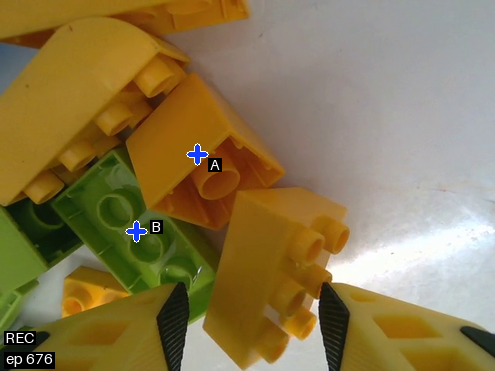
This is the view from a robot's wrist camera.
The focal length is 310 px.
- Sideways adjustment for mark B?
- Left 3.9 centimetres
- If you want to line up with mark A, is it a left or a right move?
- Left
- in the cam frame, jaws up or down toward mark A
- Up
